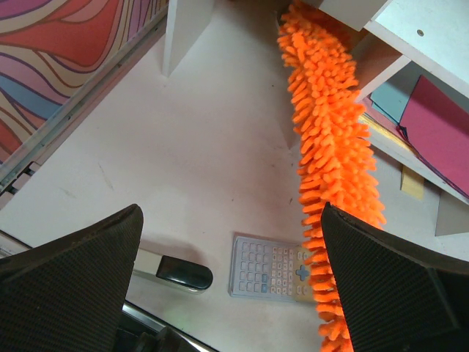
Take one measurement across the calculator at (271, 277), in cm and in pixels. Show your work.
Actual size ≈ 8.0 cm
Opposite edges: (269, 299), (275, 240)
Size in pixels = √((275 - 269)² + (299 - 240)²) = 59 px
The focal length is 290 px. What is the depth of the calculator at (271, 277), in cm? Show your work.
Distance = focal length · actual size / size in pixels = 290 · 8.0 / 59 = 39.3 cm
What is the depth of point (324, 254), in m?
0.28
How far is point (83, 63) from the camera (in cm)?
44.3
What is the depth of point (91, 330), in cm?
9.6
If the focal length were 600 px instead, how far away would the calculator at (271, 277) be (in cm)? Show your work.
Distance = focal length · actual size / size in pixels = 600 · 8.0 / 59 = 81.4 cm
